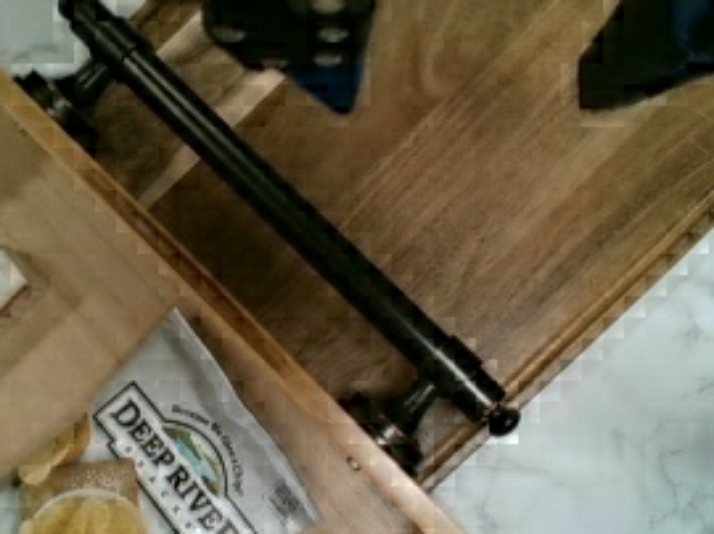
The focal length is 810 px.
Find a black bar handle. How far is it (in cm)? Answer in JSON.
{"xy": [292, 226], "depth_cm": 38.3}
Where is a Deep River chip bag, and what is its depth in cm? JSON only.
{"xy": [133, 508], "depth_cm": 39.6}
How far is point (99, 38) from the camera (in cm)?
39.5
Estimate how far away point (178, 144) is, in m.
0.461
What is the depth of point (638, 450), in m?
0.442
